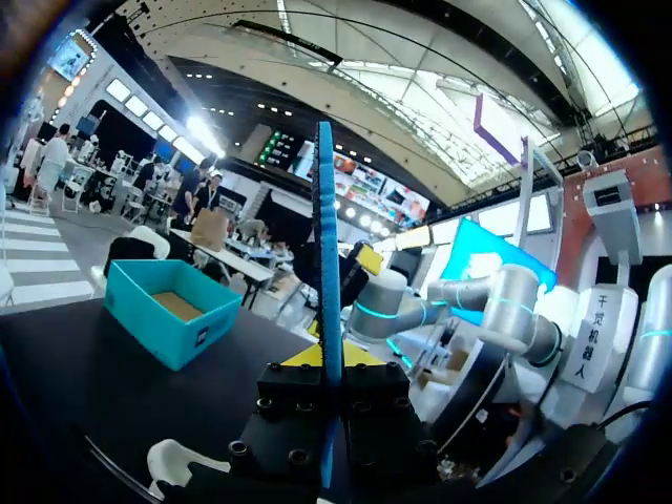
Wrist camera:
Which is further into the scene, the spot at column 503, row 307 or the spot at column 221, row 114?

The spot at column 221, row 114

Which is further into the scene, the spot at column 286, row 279 or the spot at column 230, row 168?

The spot at column 230, row 168

Which is further into the scene, the spot at column 159, row 207 or the spot at column 263, row 440?

The spot at column 159, row 207

Guess how far the spot at column 266, row 143 is from the lens. Roughly is fine. Spell it out.

Twenty feet

If I drew a straight line from the spot at column 159, row 207 to the spot at column 230, row 168, how long would it be? Roughly is fine. Spell it out.

Nine feet

